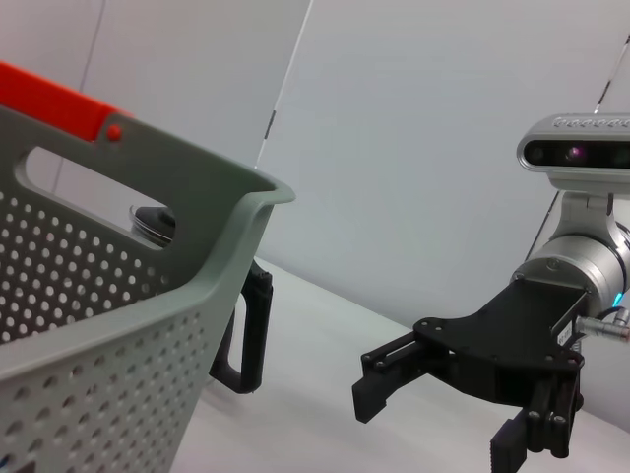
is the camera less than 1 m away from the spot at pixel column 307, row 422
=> Yes.
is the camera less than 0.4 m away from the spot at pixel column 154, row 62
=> No.
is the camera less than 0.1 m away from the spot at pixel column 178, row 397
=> No.
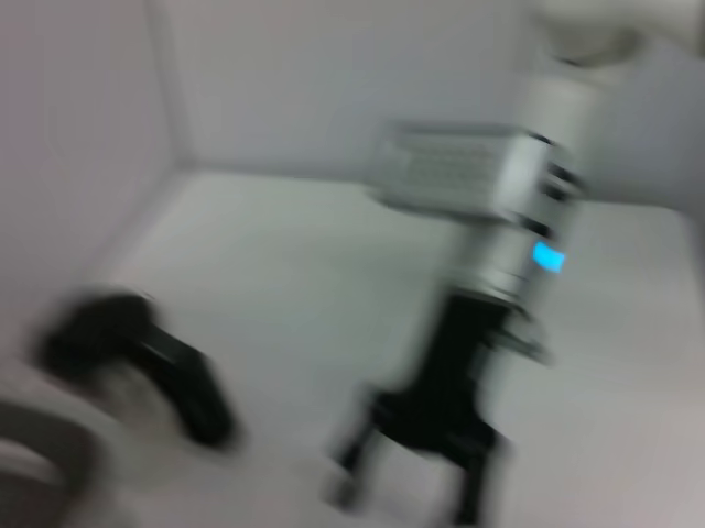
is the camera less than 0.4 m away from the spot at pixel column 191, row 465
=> No.
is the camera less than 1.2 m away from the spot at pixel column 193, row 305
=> Yes.
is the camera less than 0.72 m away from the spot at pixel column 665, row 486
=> Yes.
